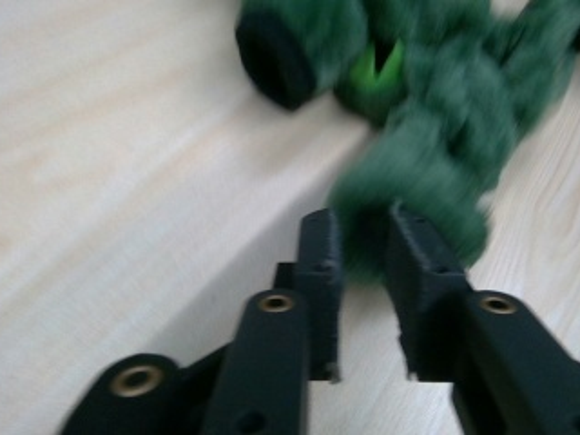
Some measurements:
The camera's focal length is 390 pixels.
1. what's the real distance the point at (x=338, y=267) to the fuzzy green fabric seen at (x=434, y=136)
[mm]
85 mm
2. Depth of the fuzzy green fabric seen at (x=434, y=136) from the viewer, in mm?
143 mm
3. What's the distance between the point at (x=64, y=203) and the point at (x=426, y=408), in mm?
147 mm
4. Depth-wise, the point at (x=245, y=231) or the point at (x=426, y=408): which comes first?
the point at (x=426, y=408)
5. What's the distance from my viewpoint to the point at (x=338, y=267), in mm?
83 mm
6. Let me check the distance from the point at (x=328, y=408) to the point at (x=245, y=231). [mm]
70 mm
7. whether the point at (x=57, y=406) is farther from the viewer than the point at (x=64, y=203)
no
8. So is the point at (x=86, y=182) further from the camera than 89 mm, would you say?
yes
